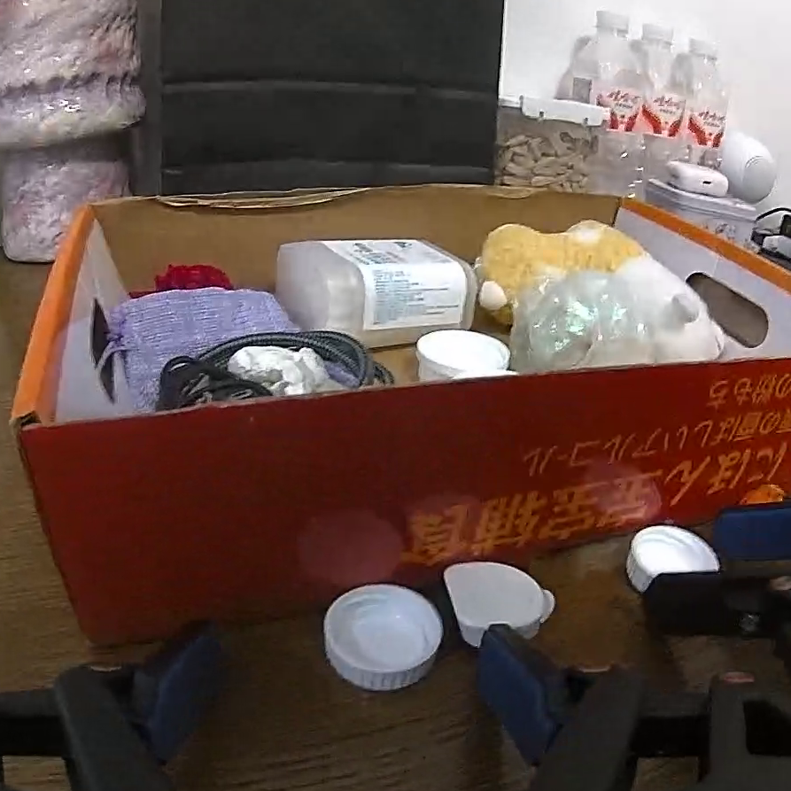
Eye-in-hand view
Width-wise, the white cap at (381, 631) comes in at 1.2 in.
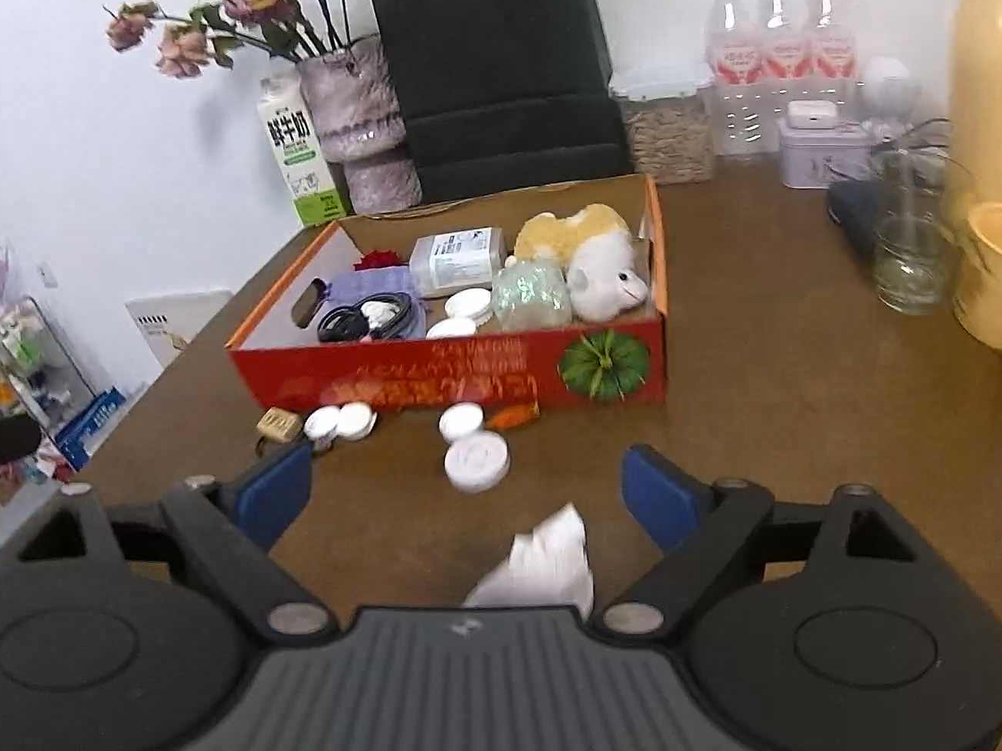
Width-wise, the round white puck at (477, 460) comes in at 1.6 in.
